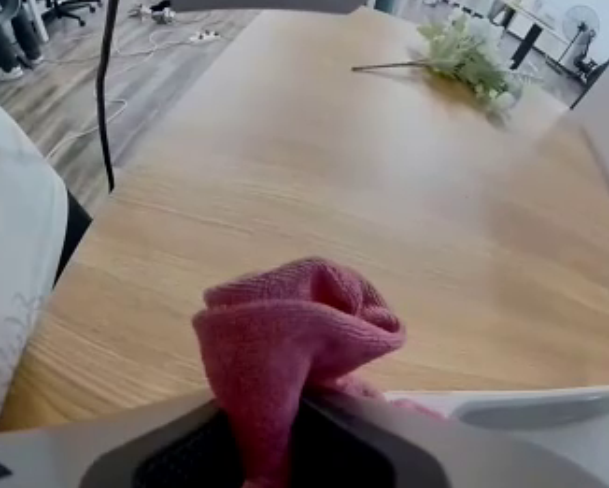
Which is the far one, the surface at (204, 45) or the surface at (447, 90)?
Answer: surface at (204, 45)
Estimate the distance from the camera to the surface at (318, 25). In centimetres, please. Just the number.
Answer: 43.1
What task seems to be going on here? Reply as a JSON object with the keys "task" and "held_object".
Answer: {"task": "moving a cloth over a table, possibly to wipe it", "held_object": "pinkish-red cloth"}
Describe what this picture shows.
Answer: A dark gripper holds a pinkish-red cloth over a wooden table, with an artificial-looking flower stem lying at the far end and an office-like room beyond.
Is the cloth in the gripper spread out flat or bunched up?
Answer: The cloth is bunched up.
What is the depth value of the cloth at (284, 359) (centimetres)? Just the number.
Answer: 8.4
